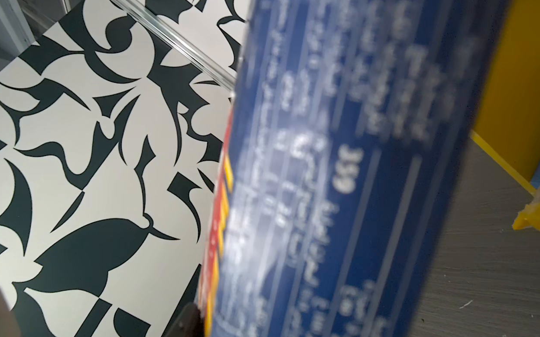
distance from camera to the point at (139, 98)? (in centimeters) 77.8
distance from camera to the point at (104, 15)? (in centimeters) 77.3
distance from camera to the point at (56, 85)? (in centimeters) 69.3
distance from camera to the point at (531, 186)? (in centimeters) 34.3
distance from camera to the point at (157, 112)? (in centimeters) 79.4
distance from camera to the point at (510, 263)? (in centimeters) 44.9
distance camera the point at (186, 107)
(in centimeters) 83.4
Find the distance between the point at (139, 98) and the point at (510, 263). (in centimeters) 84.6
